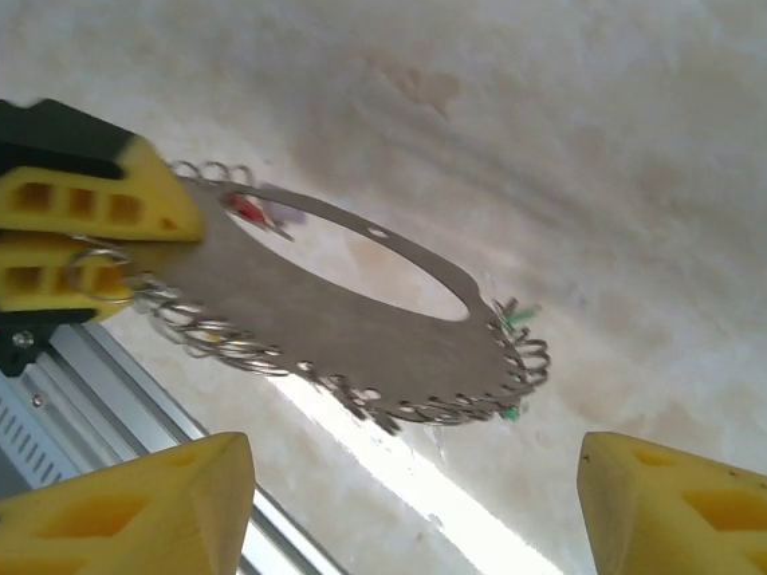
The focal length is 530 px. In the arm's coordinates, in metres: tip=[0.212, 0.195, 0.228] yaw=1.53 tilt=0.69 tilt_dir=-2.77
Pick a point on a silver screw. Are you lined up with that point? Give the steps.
Silver screw: at (20, 339)
Going straight down, the gripper lands at: (485, 416)
Offset right in the picture ≈ -0.391 m
Offset up in the picture ≈ 0.028 m
Picture right, in the arm's axes = (cos(yaw), sin(yaw)) = (cos(1.53), sin(1.53)) = (0.041, 0.999)
Picture up, in the arm's axes = (-sin(yaw), cos(yaw)) = (-0.999, 0.041)
Move = offset right · picture right + offset up · picture up = -0.391 · (0.041, 0.999) + 0.028 · (-0.999, 0.041) = (-0.044, -0.389) m
Goal = tip + move = (0.212, 0.195) + (-0.044, -0.389) = (0.168, -0.194) m
Distance to move = √((-0.044)² + (-0.389)²) = 0.391 m
Lined up (within 0.02 m)? 0.391 ≥ 0.02, so no
